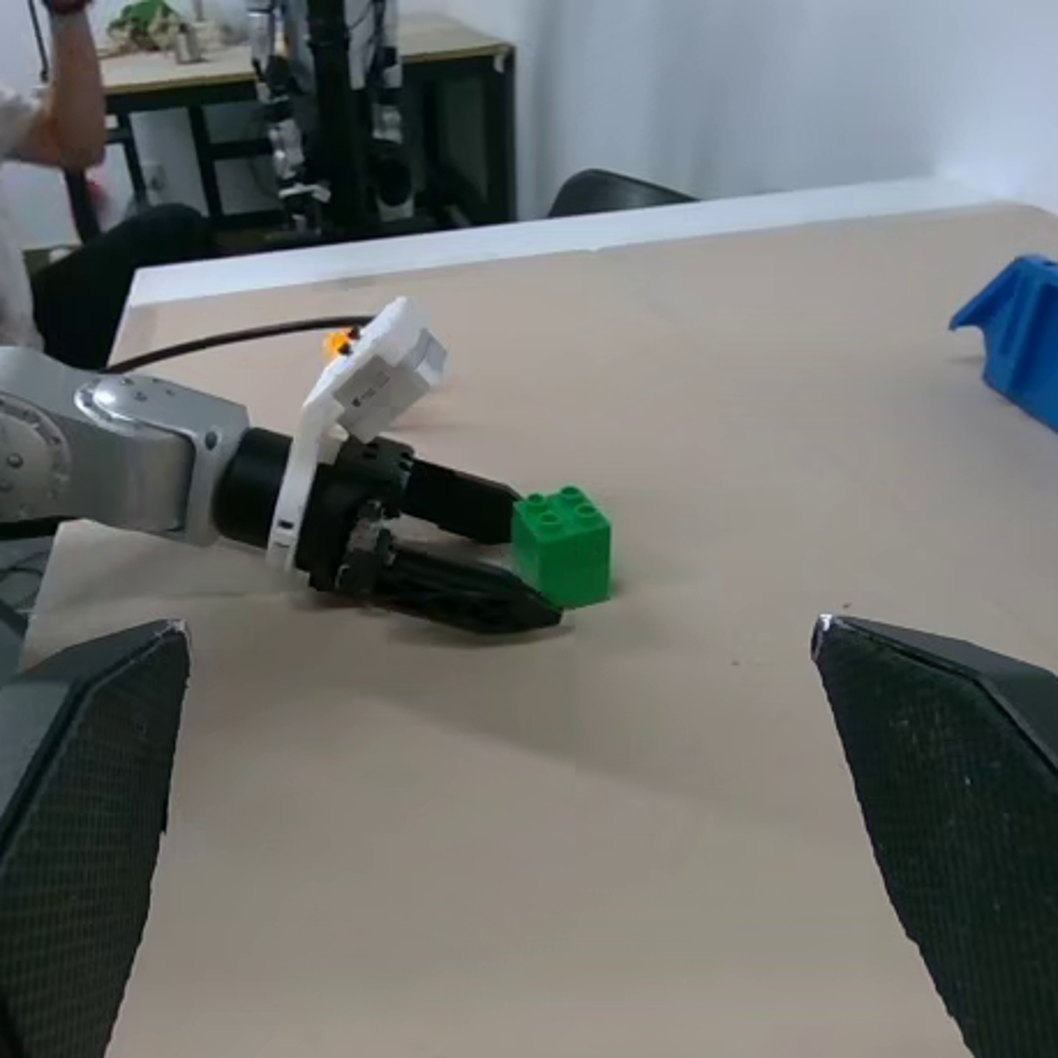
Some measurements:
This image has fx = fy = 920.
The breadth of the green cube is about 38 mm.
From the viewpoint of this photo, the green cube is 357 mm away.
